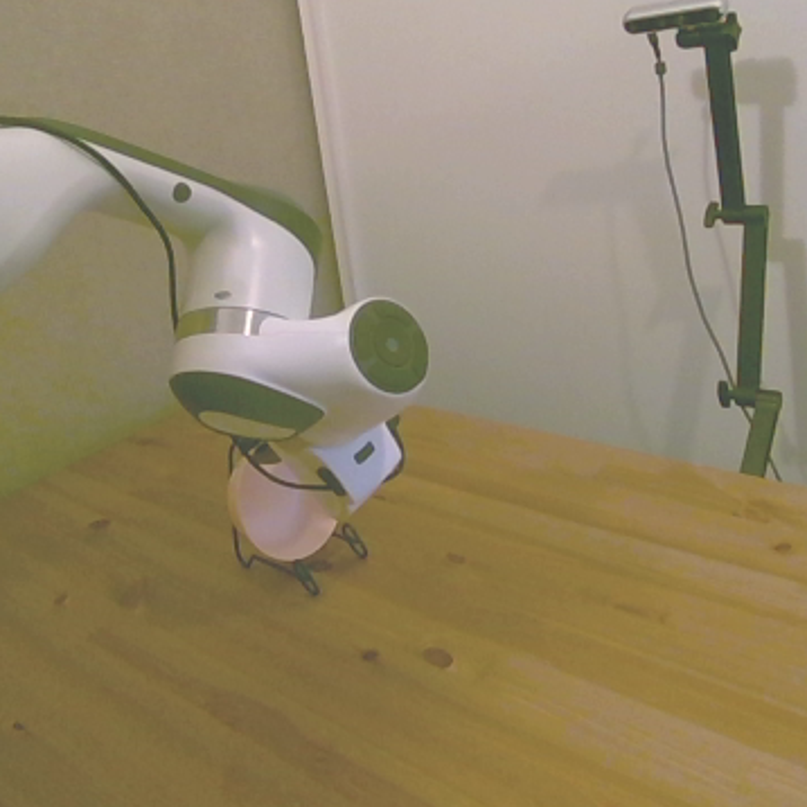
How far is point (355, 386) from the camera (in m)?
0.598
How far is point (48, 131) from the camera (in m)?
0.531
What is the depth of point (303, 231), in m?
0.659
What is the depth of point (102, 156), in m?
0.554
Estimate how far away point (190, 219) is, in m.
0.624
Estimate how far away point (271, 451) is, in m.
0.834
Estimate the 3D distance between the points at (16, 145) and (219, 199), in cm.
15.5
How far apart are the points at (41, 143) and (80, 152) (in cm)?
2.6
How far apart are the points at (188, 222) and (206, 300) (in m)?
0.058
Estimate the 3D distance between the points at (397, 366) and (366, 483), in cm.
16.5
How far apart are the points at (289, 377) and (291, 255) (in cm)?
9.4
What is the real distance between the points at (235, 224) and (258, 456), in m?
0.314
